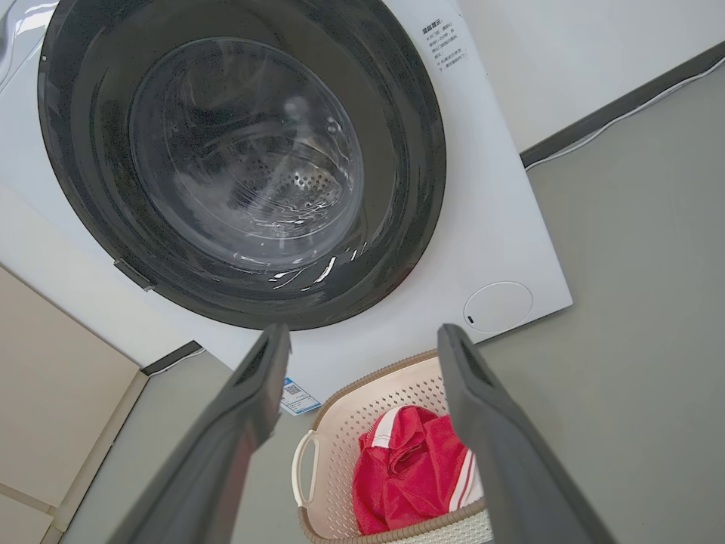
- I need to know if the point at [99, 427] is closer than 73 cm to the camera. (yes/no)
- No
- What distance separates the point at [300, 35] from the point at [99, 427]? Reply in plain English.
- Approximately 151.3 cm.
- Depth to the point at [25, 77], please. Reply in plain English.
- It's about 43.9 cm away.
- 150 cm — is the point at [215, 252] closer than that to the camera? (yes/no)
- Yes
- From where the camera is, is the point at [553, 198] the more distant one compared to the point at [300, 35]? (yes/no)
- Yes
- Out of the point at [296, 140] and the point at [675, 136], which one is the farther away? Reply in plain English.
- Probably the point at [675, 136].
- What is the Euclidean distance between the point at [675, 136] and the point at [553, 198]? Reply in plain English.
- Just about 26.8 cm.
